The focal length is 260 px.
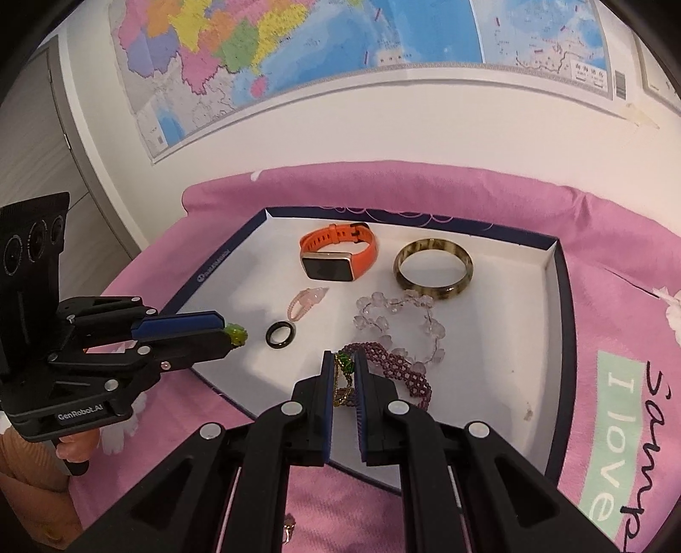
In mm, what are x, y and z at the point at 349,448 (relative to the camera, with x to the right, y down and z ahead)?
(4, 82, 122)

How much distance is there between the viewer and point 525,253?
0.549ft

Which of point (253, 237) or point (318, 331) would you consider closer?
point (318, 331)

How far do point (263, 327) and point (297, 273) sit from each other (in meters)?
0.060

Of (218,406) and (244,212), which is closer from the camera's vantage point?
(218,406)

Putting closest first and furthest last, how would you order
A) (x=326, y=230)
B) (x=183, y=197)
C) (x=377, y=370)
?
1. (x=377, y=370)
2. (x=326, y=230)
3. (x=183, y=197)

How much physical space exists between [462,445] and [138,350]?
0.461ft

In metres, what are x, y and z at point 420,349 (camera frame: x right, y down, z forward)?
(0.047, 0.033, 0.150)

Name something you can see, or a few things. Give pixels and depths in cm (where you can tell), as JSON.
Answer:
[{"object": "clear crystal bracelet", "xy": [400, 323]}, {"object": "pink charm", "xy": [309, 300], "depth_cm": 19.8}, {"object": "mottled bangle", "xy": [434, 269]}, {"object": "gold-and-green chain", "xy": [343, 374]}, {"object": "purple beaded bracelet", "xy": [400, 368]}, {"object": "navy-walled tray", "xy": [561, 297], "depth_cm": 12.6}]

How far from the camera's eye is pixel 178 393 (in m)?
0.171

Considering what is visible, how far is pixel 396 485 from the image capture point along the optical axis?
10.3 cm

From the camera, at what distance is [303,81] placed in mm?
233

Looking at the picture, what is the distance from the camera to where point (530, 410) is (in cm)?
10.7

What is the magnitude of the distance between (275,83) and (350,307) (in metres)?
0.302

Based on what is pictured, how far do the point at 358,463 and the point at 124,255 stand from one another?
5.012 feet

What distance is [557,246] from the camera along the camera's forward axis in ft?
0.470

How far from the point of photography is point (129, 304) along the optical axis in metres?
0.133

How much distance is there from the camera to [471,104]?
0.579 feet
